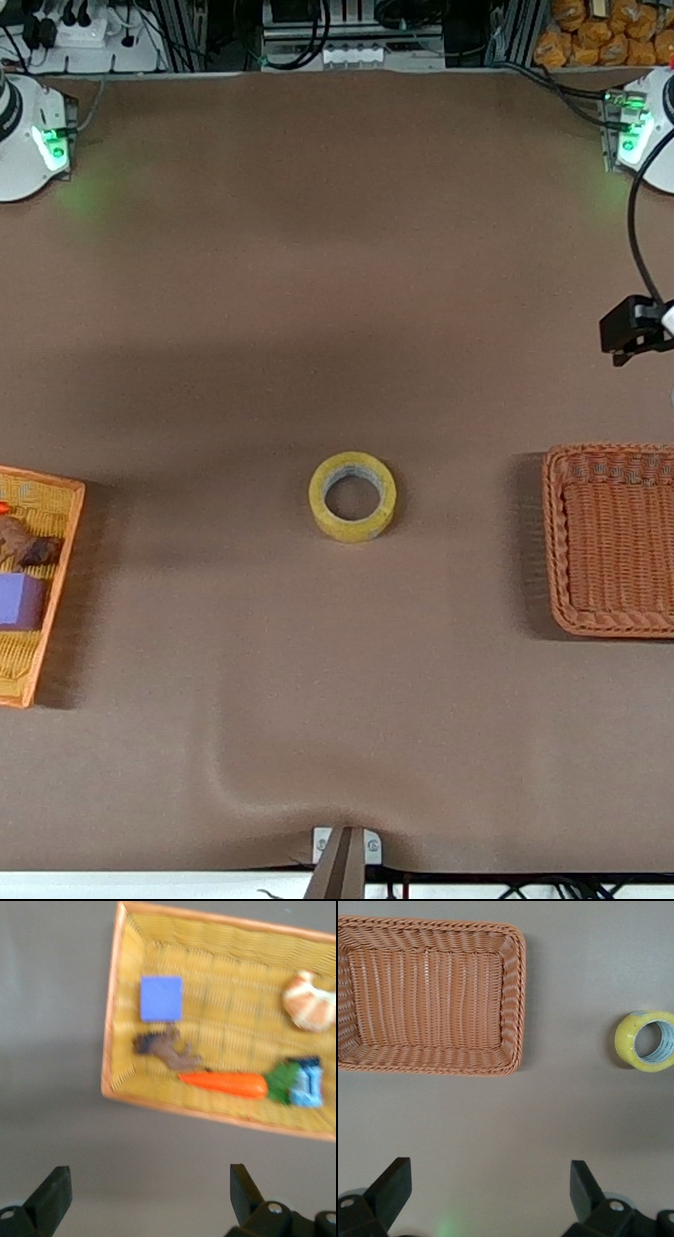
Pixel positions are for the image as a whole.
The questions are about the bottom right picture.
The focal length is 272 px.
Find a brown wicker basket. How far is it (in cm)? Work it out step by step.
Location: (519, 999)
Edge pixels: (409, 1072), (417, 920)
Apparent size = √((417 − 409)² + (1072 − 920)²) = 152 px
Physical size ≈ 24.7 cm
Distance from the camera = focal length × physical size ÷ apparent size = 272 × 24.7 ÷ 152 = 44.2 cm
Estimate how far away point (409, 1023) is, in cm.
51.0
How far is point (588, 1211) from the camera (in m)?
0.116
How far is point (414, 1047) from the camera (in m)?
0.524
